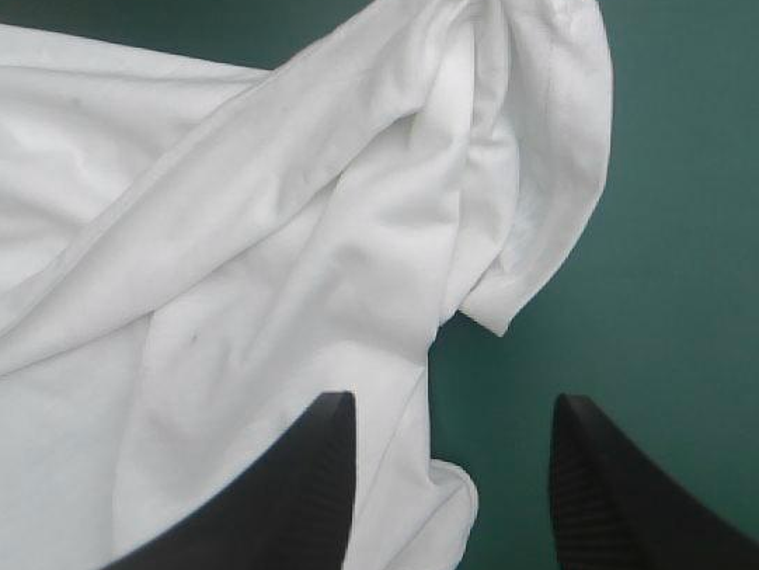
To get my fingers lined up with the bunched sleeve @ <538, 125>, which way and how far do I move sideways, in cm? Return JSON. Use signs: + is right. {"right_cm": 3.3}
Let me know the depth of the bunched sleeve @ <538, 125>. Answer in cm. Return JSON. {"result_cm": 25.9}
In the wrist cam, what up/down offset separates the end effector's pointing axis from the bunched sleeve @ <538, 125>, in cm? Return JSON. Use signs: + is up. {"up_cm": 2.9}
